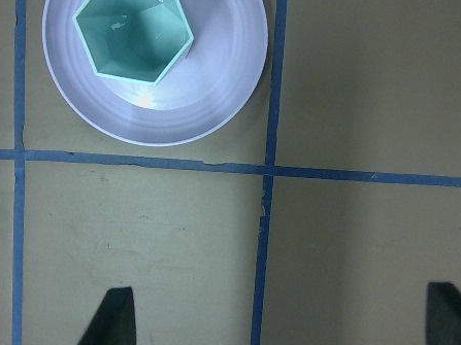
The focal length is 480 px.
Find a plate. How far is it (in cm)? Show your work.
Location: (208, 85)
Opposite edges: (42, 32), (267, 32)
Size in pixels = 267 - 42 = 225 px
Actual size: about 20.1 cm
Distance from the camera = focal length * actual size / size in pixels = 480 * 20.1 / 225 = 42.9 cm
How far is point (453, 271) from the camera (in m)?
0.479
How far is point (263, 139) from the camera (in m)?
0.462
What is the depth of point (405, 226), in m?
0.473
